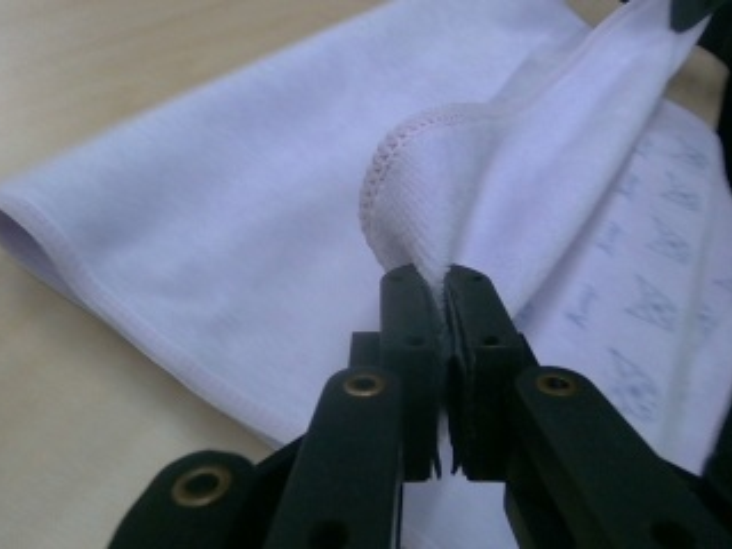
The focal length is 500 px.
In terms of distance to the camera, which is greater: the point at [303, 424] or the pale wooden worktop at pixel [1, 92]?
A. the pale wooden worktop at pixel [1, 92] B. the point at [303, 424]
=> A
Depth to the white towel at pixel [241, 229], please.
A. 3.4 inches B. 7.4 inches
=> B
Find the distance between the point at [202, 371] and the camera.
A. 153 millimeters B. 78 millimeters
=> A
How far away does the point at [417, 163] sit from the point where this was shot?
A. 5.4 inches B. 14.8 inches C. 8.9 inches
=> A
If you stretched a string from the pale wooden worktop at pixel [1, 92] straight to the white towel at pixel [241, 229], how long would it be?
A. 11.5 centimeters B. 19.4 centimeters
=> A
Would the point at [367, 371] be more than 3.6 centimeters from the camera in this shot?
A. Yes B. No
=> A
